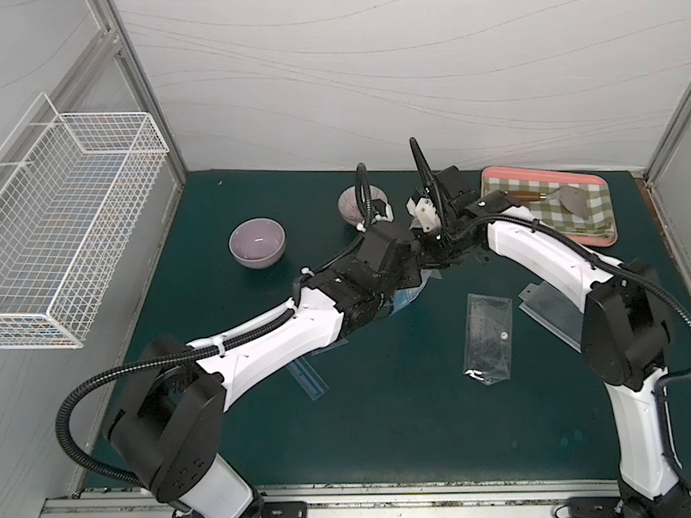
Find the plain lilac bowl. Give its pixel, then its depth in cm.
(258, 242), 107.5 cm
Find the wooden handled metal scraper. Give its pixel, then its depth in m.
(574, 199), 1.175 m
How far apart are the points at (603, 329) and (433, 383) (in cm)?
43.7
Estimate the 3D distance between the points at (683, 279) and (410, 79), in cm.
73.4
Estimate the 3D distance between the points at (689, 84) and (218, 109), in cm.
104.2
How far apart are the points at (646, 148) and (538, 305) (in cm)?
52.7
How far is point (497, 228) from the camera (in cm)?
67.0
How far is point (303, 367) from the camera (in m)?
0.92
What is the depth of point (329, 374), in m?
0.91
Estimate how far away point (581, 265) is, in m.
0.59
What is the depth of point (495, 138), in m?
1.21
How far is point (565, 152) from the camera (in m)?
1.22
